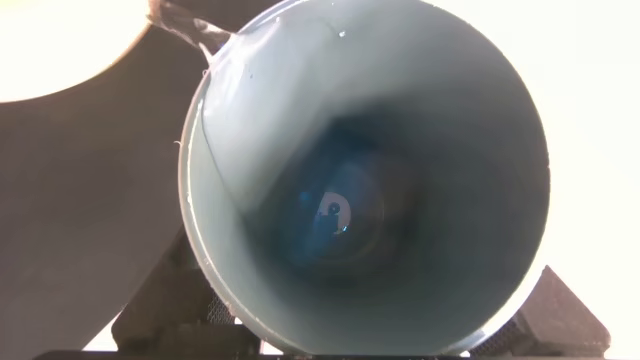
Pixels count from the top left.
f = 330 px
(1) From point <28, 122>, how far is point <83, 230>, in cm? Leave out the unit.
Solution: 10.2
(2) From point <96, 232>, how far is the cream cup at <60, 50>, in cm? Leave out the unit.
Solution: 14.7
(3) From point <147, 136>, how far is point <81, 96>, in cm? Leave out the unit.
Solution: 6.4
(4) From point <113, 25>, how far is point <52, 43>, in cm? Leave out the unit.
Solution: 3.6
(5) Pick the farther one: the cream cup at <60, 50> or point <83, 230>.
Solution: point <83, 230>
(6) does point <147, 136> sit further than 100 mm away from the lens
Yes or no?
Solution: yes
